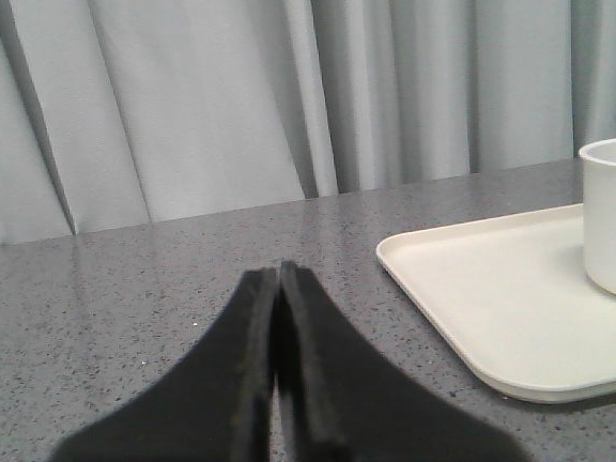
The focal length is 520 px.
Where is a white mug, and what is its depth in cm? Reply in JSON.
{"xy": [600, 149], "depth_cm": 35.6}
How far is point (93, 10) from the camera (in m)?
0.587
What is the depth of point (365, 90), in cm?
64.0
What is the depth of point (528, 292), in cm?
35.0
